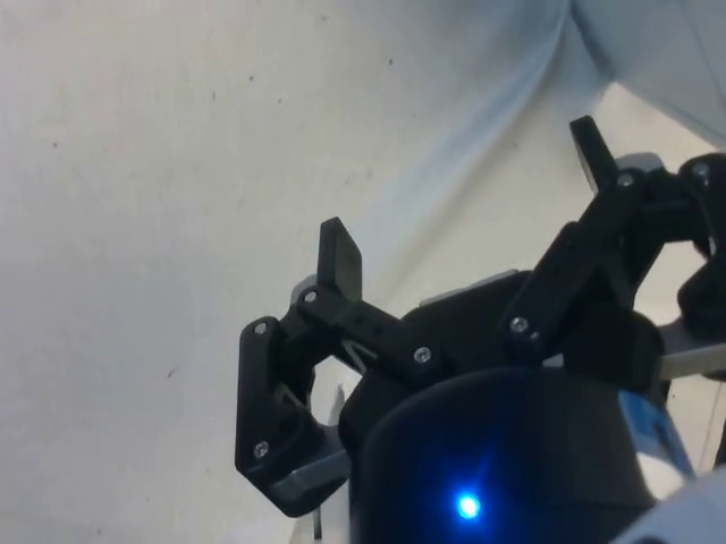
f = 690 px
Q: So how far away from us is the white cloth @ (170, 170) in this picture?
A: 51.9 centimetres
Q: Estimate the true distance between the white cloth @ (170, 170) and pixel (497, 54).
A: 25.7 centimetres
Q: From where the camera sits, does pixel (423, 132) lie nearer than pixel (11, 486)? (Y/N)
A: Y
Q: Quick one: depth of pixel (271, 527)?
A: 74.4 centimetres
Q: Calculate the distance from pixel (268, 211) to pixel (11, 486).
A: 37.9 centimetres
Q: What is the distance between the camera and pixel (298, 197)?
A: 54.6 centimetres
